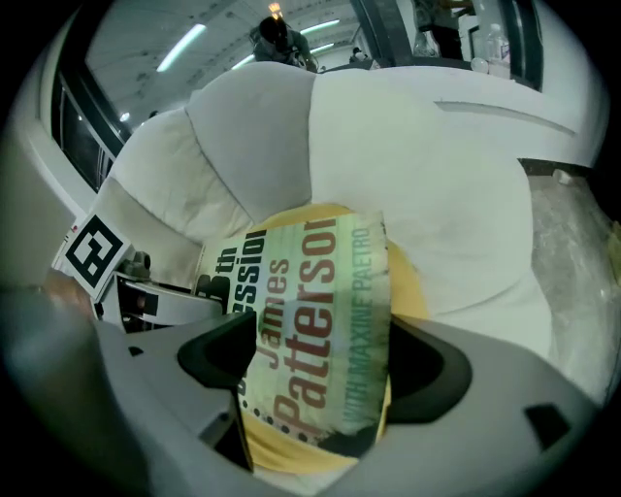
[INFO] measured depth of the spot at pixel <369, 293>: 7.3 cm
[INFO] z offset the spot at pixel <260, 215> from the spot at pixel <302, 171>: 4.8 cm
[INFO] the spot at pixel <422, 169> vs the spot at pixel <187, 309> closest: the spot at pixel <187, 309>
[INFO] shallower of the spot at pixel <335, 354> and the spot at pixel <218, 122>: the spot at pixel <335, 354>
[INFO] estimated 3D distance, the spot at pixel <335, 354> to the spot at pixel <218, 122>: 33.9 cm
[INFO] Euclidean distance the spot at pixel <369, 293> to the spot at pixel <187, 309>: 14.9 cm
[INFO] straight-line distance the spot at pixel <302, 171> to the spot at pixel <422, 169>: 17.4 cm
